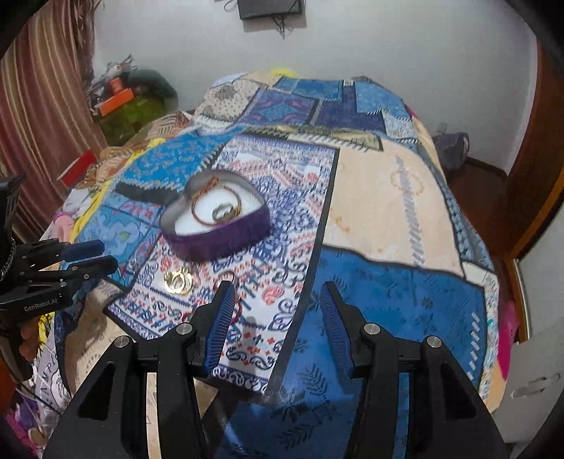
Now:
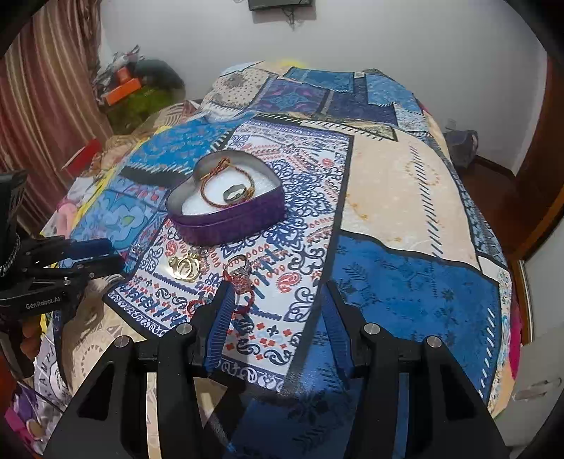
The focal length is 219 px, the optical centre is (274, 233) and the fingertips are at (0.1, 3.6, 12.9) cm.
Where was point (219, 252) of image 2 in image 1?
[209, 267]
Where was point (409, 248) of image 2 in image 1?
[390, 258]
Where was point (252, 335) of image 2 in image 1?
[240, 343]
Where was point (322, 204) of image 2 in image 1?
[306, 220]
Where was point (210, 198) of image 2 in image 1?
[201, 217]
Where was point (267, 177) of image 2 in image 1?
[253, 195]
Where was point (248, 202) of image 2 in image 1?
[235, 220]
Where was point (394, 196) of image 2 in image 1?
[378, 208]
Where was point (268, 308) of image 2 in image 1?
[254, 319]
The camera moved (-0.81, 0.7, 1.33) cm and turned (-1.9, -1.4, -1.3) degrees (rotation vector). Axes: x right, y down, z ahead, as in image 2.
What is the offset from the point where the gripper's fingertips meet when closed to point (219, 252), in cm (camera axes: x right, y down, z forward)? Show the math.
In image 1: (209, 267)
Lens distortion: small
Without the rotation = (209, 267) rotated by (1.9, 1.4, 1.3) degrees = (214, 258)
Shift in y = 258 - 252 = 6 px, too small to triangulate
Depth ≈ 17.2 cm
Right of the camera ≈ -4.5 cm
Down from the camera ≈ 1.5 cm
From the fingertips = (right, down, depth) - fingertips = (-4.5, 1.5, 17.2) - (0.1, 3.6, 12.9) = (-4.6, -2.1, 4.3) cm
Between the fingers? no
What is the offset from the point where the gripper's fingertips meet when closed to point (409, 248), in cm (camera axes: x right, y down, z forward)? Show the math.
In image 1: (390, 258)
Lens distortion: too large to triangulate
Depth ≈ 16.6 cm
Right of the camera ≈ 11.9 cm
Down from the camera ≈ 1.3 cm
From the fingertips = (right, down, depth) - fingertips = (11.9, 1.3, 16.6) - (0.1, 3.6, 12.9) = (11.8, -2.3, 3.7) cm
Between the fingers? no
